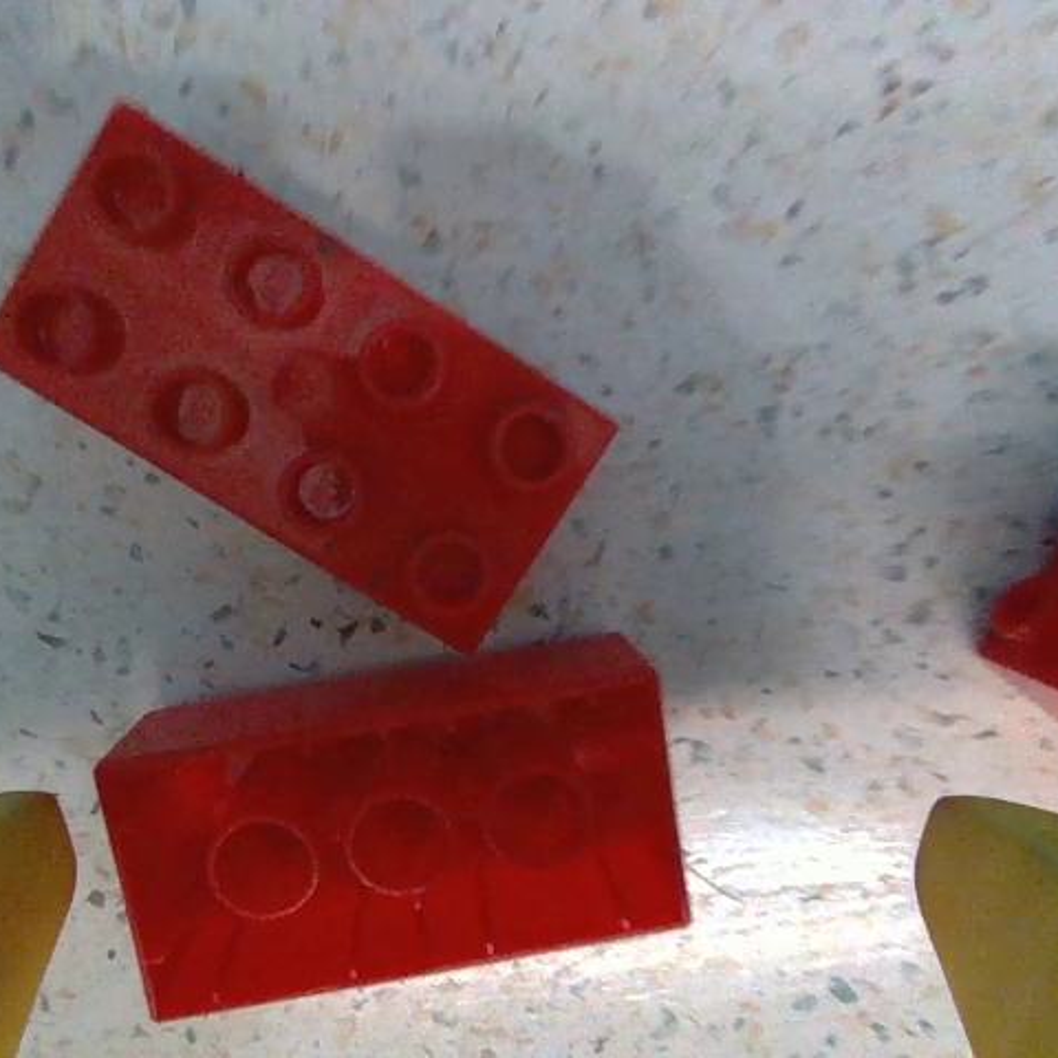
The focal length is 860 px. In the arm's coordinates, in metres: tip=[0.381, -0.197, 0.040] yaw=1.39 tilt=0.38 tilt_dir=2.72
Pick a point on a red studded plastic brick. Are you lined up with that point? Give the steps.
Red studded plastic brick: at (437, 816)
Where the gripper would land: (485, 821)
Offset right in the image ≈ -0.005 m
Offset up in the image ≈ 0.001 m
Image right, in the arm's axes = (cos(yaw), sin(yaw)) = (cos(1.39), sin(1.39)) = (0.180, 0.984)
Image up, in the arm's axes = (-sin(yaw), cos(yaw)) = (-0.984, 0.180)
Move = offset right × image right + offset up × image up = -0.005 × (0.180, 0.984) + 0.001 × (-0.984, 0.180) = (-0.002, -0.005) m
Goal = tip + move = (0.381, -0.197) + (-0.002, -0.005) = (0.379, -0.202) m
Distance to move = √((-0.002)² + (-0.005)²) = 0.005 m
Lined up (within 0.02 m)? 0.005 < 0.02, so yes
